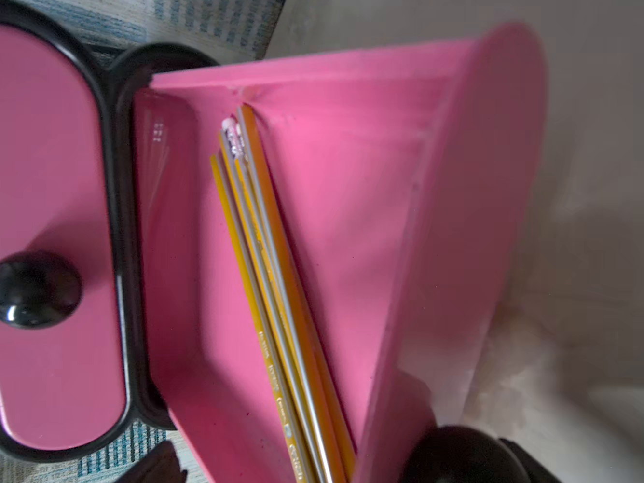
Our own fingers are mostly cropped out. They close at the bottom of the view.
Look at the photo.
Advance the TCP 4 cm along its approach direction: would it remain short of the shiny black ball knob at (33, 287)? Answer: yep
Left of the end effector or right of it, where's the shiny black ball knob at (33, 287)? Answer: left
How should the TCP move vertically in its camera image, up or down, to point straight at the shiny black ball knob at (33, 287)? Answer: up
